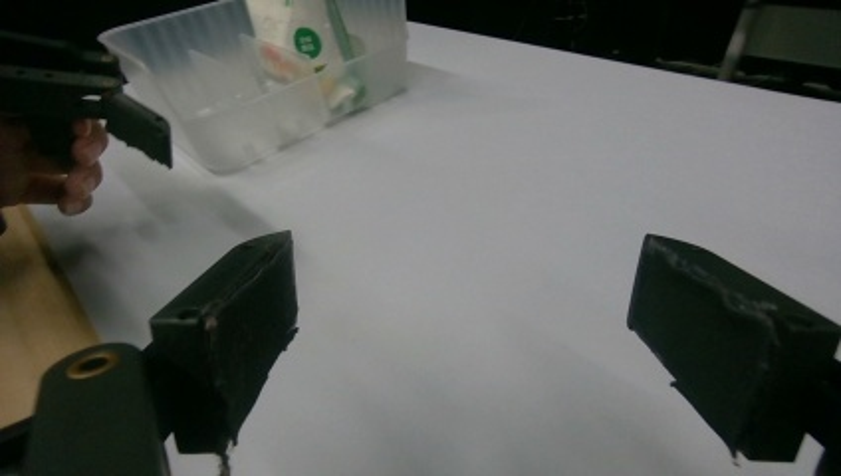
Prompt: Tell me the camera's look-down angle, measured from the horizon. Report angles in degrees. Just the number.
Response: 41

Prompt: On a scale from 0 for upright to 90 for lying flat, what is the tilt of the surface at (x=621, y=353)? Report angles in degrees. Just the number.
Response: 90

